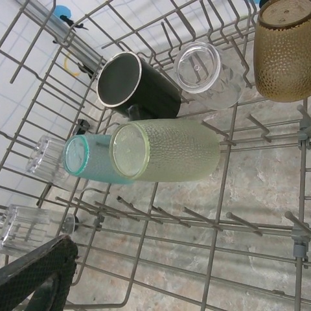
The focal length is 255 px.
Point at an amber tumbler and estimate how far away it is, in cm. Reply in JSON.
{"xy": [289, 48], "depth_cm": 21.9}
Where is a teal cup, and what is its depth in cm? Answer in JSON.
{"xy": [85, 159], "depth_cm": 32.2}
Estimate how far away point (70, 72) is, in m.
0.768
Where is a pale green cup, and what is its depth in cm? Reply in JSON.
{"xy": [170, 150], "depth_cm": 25.4}
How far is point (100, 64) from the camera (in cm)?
80.9
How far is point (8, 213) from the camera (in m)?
0.393
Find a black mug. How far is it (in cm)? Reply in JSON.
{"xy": [140, 84], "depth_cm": 31.8}
